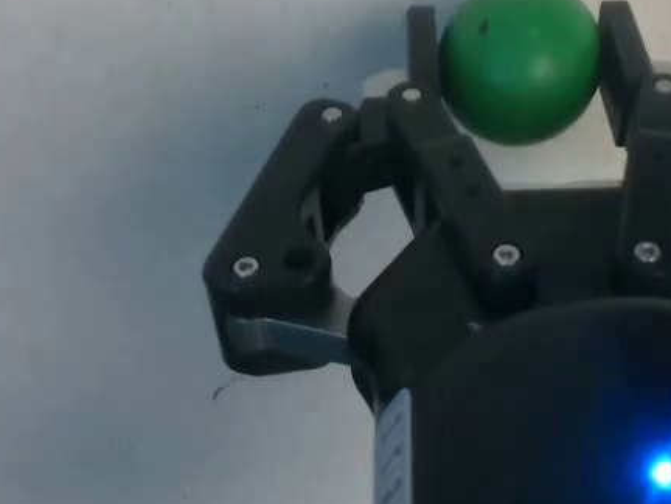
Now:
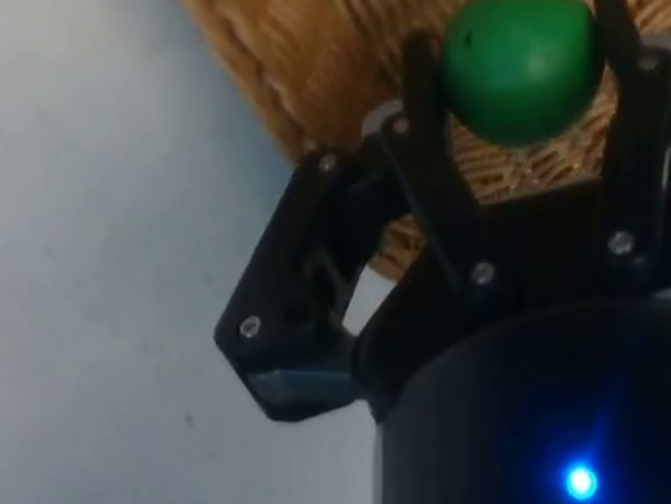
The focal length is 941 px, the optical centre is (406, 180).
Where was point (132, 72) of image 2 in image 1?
out of view
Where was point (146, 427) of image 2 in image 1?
out of view
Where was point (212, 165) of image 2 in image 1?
out of view
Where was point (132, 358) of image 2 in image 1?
out of view
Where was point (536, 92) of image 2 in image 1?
moved
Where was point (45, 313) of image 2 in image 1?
out of view
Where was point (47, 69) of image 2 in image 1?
out of view
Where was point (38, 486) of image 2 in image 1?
out of view
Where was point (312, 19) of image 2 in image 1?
out of view
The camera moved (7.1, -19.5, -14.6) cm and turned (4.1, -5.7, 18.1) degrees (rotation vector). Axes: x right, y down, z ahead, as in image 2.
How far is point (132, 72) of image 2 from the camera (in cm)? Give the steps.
In image 1: out of view, so can't triangulate
Estimated depth ≈ 32.3 cm
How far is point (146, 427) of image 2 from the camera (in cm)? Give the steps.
In image 1: out of view, so can't triangulate
Estimated depth ≈ 39.4 cm
